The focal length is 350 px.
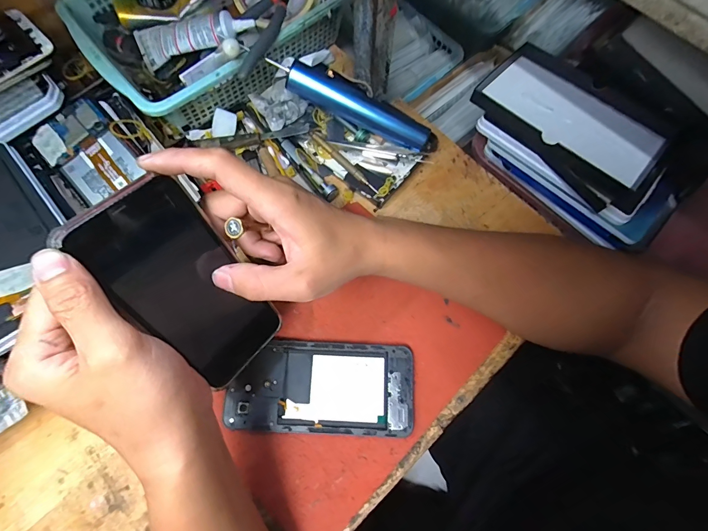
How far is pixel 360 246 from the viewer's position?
0.256 m

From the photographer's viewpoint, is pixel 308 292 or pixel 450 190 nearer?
pixel 308 292

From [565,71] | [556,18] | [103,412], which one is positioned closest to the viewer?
[103,412]

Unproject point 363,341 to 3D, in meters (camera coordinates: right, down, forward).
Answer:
(0.009, 0.072, 0.334)

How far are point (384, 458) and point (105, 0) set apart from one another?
1.775ft

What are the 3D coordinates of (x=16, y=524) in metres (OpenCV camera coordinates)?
(-0.280, 0.215, 0.294)

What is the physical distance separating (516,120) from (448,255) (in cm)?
17.2

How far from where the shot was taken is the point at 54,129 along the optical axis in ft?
1.128

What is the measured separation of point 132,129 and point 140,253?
21.4cm

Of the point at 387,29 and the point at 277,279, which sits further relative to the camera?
the point at 387,29

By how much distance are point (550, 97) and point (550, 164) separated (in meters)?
0.071

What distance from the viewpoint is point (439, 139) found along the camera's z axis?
40.1cm

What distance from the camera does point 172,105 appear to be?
1.079 ft

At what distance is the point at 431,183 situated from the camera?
15.18 inches

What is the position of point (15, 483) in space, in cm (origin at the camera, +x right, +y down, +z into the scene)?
(-29.2, 18.8, 30.5)

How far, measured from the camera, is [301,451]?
0.306 meters

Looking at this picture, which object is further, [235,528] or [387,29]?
[387,29]

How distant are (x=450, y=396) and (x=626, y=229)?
233 mm

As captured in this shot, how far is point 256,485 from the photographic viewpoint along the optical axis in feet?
0.979

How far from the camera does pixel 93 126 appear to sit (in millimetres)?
345

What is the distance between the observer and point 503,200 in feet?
1.214

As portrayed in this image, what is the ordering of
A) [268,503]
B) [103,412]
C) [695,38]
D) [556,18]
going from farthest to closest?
1. [556,18]
2. [268,503]
3. [695,38]
4. [103,412]

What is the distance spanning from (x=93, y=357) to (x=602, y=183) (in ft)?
1.312
